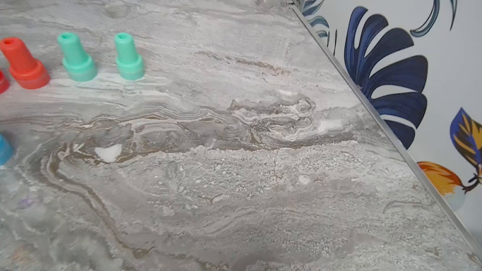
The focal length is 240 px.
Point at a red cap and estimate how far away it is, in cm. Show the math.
Location: (28, 71)
Edges: (10, 72), (32, 55)
Size in the image = sqrt((32 - 10)^2 + (72 - 55)^2) = 28 px
Real size ≈ 2.5 cm
Depth = focal length * real size / size in the image = 240 * 2.5 / 28 = 21.4 cm
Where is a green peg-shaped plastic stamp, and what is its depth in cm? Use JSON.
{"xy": [78, 63], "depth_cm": 24.0}
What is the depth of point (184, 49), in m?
0.310
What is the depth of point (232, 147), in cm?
23.9
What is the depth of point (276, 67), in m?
0.323
